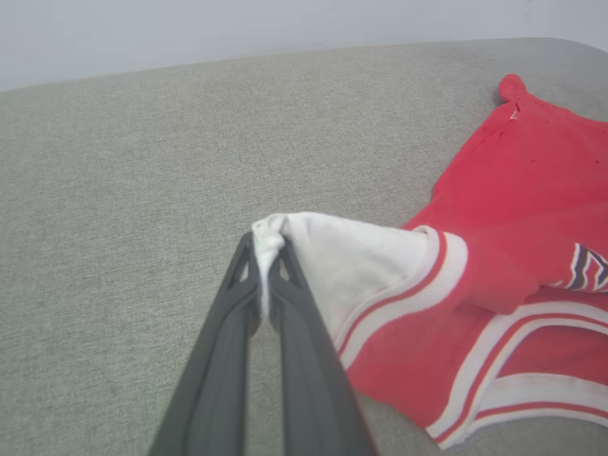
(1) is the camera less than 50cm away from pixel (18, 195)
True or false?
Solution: true
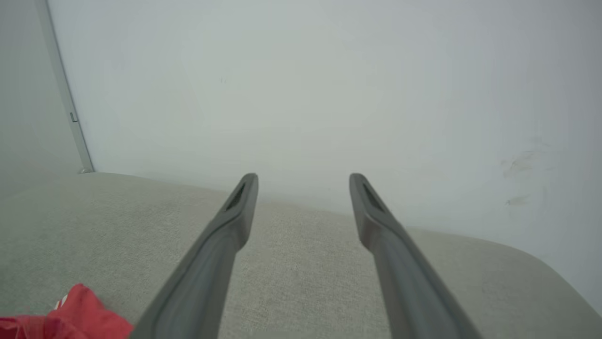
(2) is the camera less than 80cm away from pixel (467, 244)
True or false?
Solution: true
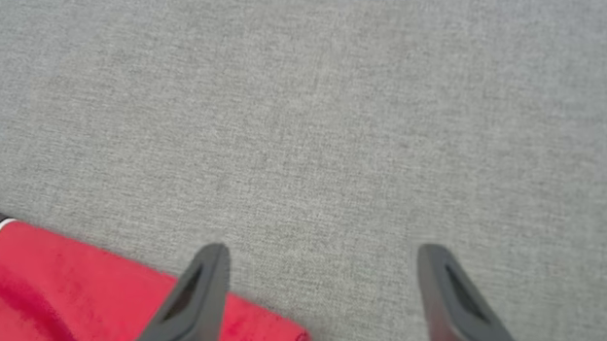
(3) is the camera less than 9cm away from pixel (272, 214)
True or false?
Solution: false
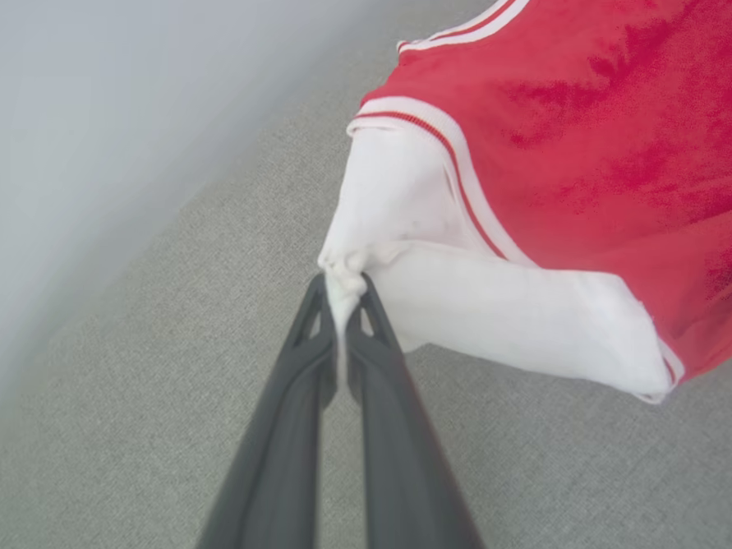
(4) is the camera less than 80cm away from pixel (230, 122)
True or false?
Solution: true
